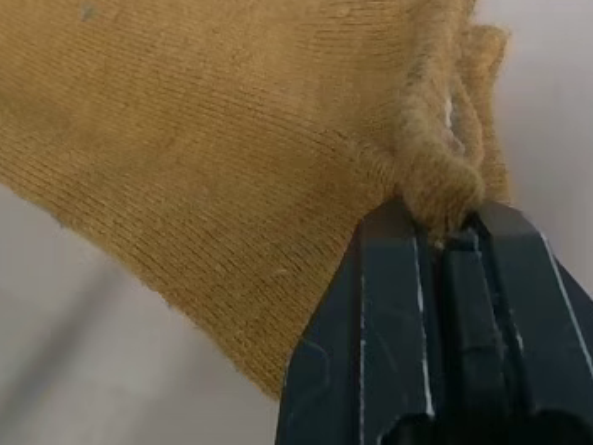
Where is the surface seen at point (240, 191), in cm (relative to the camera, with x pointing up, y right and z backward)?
(0.6, -0.9, -11.6)

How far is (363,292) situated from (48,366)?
92 millimetres

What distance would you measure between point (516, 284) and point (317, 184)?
49 millimetres

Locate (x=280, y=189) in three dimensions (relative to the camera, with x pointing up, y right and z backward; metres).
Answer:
(0.006, -0.003, -0.113)

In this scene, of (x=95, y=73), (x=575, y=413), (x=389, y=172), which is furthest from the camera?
(x=95, y=73)

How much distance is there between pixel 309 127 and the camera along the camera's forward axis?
115mm

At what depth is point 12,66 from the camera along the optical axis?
15.0 cm

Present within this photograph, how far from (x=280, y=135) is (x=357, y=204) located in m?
0.02

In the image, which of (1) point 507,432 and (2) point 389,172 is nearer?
(1) point 507,432

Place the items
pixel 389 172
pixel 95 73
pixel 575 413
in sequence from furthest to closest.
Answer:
1. pixel 95 73
2. pixel 389 172
3. pixel 575 413

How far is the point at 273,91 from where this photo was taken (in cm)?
12.2

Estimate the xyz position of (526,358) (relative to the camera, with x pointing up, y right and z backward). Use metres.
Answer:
(-0.012, 0.021, -0.060)

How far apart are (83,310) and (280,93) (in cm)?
5.9

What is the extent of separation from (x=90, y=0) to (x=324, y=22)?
55mm

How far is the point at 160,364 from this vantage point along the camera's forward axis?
0.13 meters

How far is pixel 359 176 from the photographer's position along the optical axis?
106 mm

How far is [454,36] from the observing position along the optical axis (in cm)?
10.9

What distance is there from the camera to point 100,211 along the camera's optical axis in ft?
0.41

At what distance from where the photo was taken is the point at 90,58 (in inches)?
5.56

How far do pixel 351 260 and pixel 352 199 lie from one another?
0.111ft

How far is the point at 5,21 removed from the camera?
153 mm

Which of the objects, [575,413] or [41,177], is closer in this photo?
[575,413]
